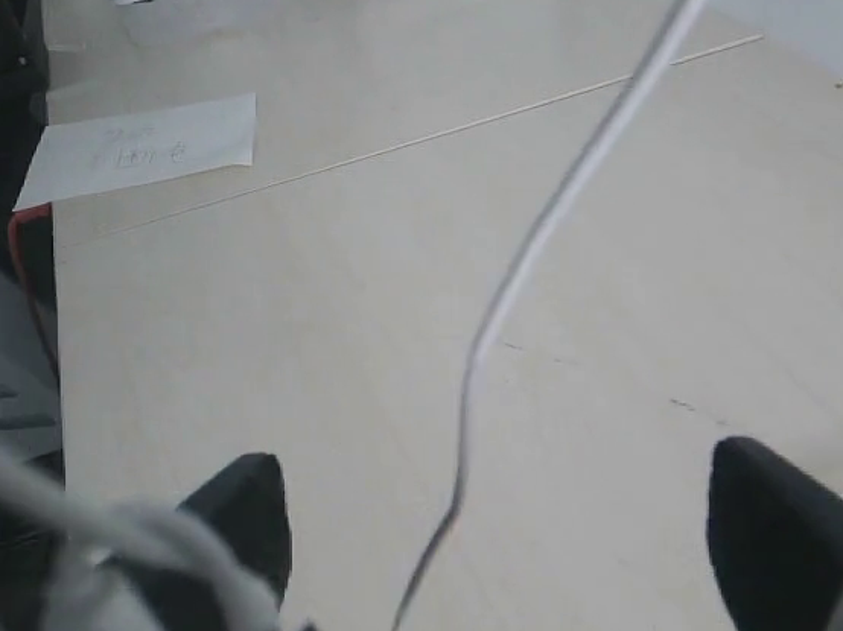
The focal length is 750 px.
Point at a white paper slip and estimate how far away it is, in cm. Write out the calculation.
Pixel: (102, 154)
Endpoints: (29, 169), (255, 125)
Size in pixels = sqrt((255 - 29)**2 + (169 - 125)**2) = 230 px
Real size ~ 20.7 cm
Distance = focal length * real size / size in pixels = 750 * 20.7 / 230 = 67.5 cm
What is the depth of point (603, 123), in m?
0.651
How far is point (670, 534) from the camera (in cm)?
38.8
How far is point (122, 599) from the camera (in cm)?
7.7
